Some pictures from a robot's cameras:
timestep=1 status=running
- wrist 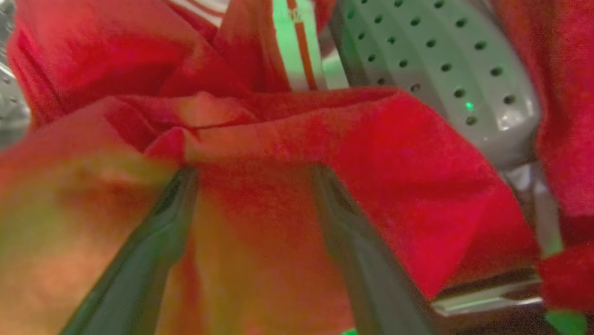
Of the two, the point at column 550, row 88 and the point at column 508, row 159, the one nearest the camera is the point at column 550, row 88.
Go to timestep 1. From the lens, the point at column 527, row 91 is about 13.5 cm away.
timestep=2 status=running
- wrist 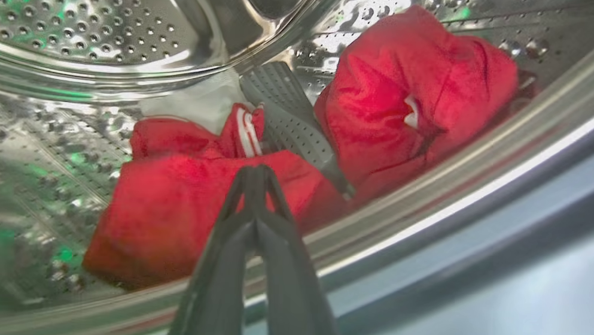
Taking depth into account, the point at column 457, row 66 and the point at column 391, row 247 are 12.2 cm apart.
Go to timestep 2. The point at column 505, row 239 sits 13.7 cm from the camera.
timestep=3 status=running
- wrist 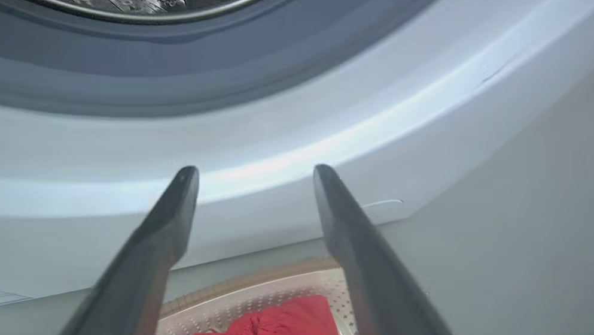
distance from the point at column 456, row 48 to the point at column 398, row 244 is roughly 34.3 cm
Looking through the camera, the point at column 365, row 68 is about 19.3 cm away.
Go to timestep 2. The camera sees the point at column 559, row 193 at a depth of 13.0 cm.
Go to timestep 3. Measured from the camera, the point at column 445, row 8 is 16.8 cm away.
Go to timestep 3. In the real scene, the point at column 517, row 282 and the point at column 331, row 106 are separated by 45.7 cm, point to point.
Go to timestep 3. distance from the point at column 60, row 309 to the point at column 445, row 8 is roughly 51.5 cm
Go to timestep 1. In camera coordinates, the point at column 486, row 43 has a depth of 13.7 cm.
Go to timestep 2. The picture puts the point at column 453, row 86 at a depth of 19.0 cm.
